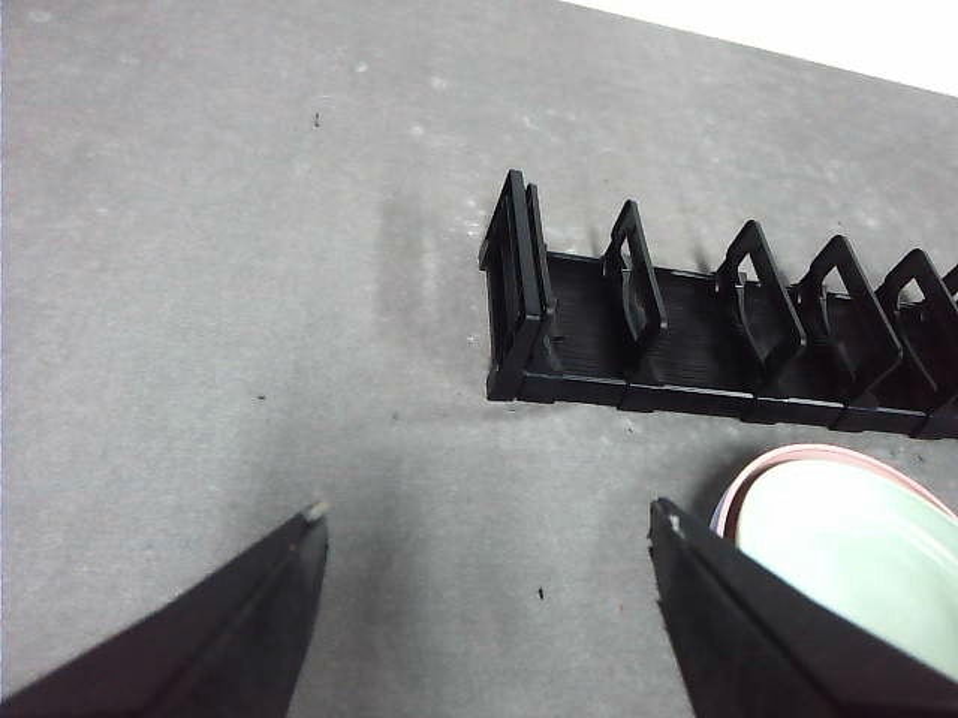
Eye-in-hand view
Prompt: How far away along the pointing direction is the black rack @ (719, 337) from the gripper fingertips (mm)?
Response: roughly 337 millimetres

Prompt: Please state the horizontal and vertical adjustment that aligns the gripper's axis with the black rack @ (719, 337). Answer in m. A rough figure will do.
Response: right by 0.16 metres and down by 0.08 metres

